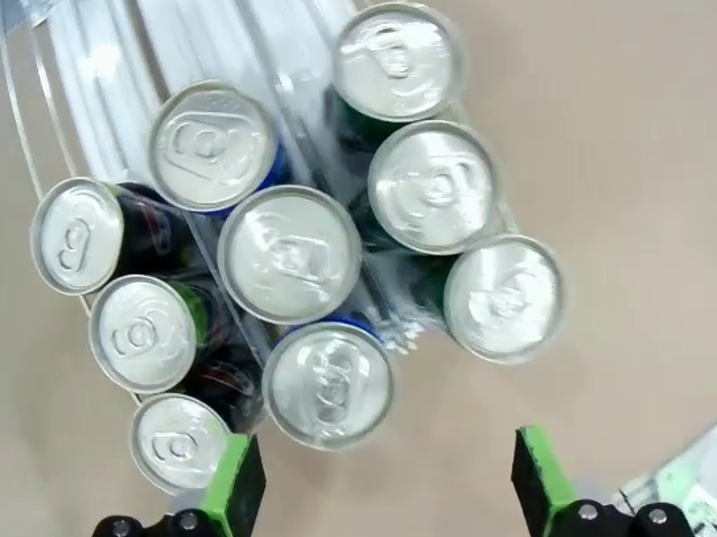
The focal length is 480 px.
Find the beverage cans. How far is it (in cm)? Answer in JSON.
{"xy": [296, 253], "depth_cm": 17.3}
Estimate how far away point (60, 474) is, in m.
0.303
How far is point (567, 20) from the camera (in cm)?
31.3
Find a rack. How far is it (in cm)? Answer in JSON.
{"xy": [64, 50], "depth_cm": 26.9}
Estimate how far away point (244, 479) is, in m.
0.125
